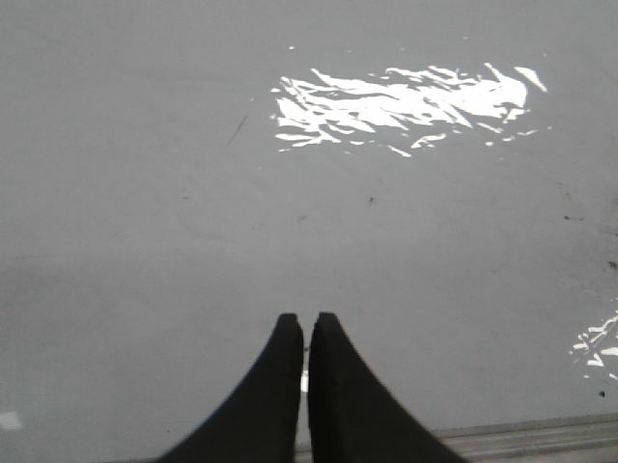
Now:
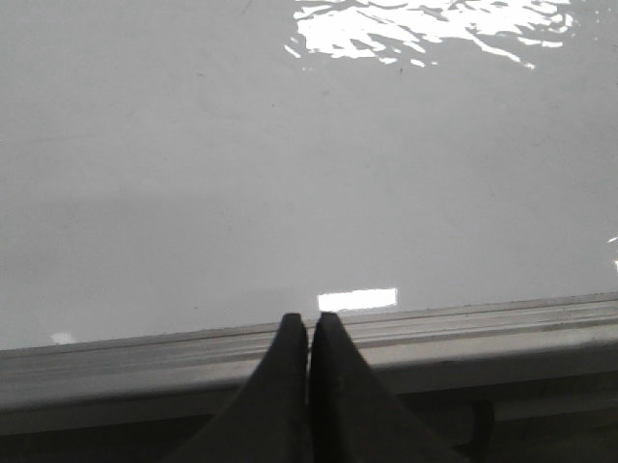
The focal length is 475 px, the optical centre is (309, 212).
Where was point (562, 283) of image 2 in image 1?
[523, 407]
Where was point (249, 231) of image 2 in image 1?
[224, 352]
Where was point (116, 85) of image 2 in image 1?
[104, 205]
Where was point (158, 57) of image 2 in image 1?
[148, 181]
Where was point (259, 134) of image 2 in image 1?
[238, 255]
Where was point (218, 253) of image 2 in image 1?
[192, 373]
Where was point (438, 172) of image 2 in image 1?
[406, 295]
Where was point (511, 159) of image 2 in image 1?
[472, 285]
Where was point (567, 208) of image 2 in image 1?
[524, 333]
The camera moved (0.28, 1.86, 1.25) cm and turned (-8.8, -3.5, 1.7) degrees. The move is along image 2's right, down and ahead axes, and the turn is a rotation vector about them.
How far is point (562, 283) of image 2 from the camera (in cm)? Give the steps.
In image 1: (523, 407)
Lens distortion: small
Without the rotation = (523, 407) rotated by (8.8, 3.5, -1.7) degrees = (552, 324)
Disparity in y = 324 - 283 = 41 px
Pixels from centre = 324 - 212 = 112 px
Depth = (focal length · move down - pixels from centre · move ahead) / disparity = (475 · 1.86 - 112 · 1.25) / 41 = (883.5 - 140) / 41 = 743.5 / 41 = 18.1 cm
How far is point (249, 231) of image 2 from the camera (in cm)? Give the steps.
In image 1: (224, 352)
Lens distortion: small
Without the rotation = (224, 352) rotated by (8.8, 3.5, -1.7) degrees = (259, 277)
Disparity in y = 277 - 231 = 46 px
Pixels from centre = 277 - 212 = 65 px
Depth = (focal length · move down - pixels from centre · move ahead) / disparity = (475 · 1.86 - 65 · 1.25) / 46 = (883.5 - 81.25) / 46 = 802.25 / 46 = 17.4 cm
